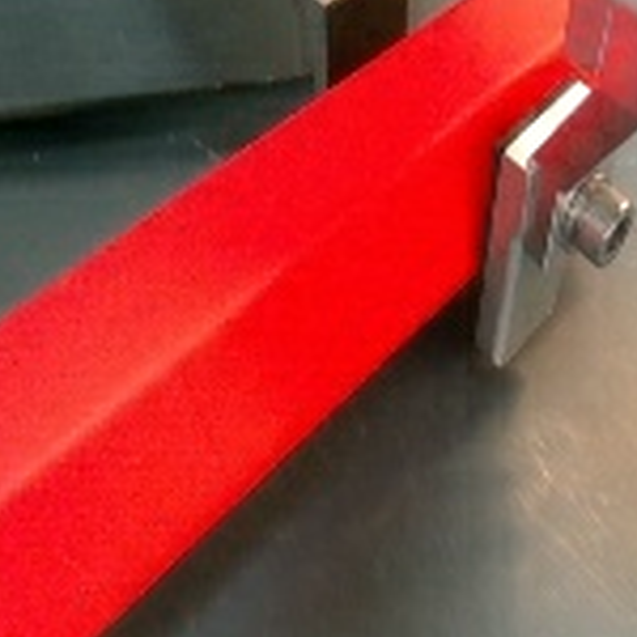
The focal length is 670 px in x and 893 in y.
[request] Which of the two, the spot at pixel column 201, row 218 or the spot at pixel column 65, row 23, is further from the camera? Return JSON.
[reply] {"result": "spot at pixel column 65, row 23"}
[request] Which of the two, the spot at pixel column 269, row 197 or the spot at pixel column 473, row 392, is further from the camera? Return JSON.
[reply] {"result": "spot at pixel column 473, row 392"}
[request] From the camera's viewpoint, is the spot at pixel column 414, row 456 closer in than the spot at pixel column 278, row 299? Return JSON.
[reply] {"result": false}
[request] What is the distance between the camera and the spot at pixel column 222, row 218? I need it in cm. Return JSON.
[reply] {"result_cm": 11.3}
[request] How far off is the spot at pixel column 201, row 218 from the spot at pixel column 222, row 218? I need it in cm. Return JSON.
[reply] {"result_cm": 0.4}
